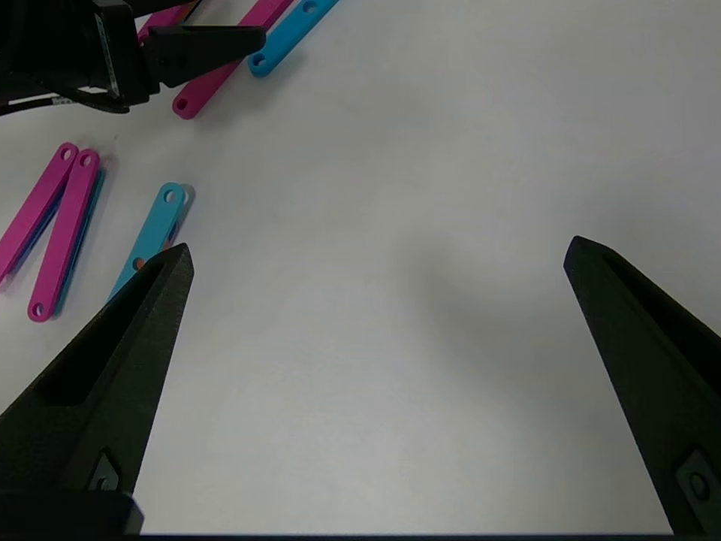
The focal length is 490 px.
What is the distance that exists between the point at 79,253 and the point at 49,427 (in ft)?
1.054

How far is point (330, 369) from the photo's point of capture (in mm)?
285

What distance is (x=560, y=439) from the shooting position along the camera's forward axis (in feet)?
0.822

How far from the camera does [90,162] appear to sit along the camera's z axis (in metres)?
0.347

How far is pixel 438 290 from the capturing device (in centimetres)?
28.2

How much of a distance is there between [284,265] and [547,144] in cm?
17.2

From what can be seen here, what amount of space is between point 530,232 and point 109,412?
246mm

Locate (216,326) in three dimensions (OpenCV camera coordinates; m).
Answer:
(-0.092, 0.036, 0.309)

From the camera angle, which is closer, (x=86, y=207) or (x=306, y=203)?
(x=306, y=203)

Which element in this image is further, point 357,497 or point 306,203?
point 306,203

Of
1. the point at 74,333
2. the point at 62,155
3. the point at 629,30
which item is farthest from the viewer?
the point at 62,155

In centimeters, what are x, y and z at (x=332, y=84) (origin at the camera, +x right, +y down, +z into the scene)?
(-1.9, -12.5, 32.8)

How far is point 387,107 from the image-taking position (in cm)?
31.5

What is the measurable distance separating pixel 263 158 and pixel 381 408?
180 mm

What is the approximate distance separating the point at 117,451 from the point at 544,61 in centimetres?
30.8

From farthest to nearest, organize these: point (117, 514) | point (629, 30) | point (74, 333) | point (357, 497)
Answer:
point (74, 333) > point (629, 30) > point (357, 497) > point (117, 514)

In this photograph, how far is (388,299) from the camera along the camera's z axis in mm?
287

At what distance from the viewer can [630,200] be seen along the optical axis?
270 mm

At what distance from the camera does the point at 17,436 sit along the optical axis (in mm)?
68

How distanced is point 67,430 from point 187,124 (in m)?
0.318

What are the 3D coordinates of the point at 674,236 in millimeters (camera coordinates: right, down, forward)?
(164, -18, 261)

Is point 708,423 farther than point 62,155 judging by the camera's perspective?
No

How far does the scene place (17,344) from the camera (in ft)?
1.125
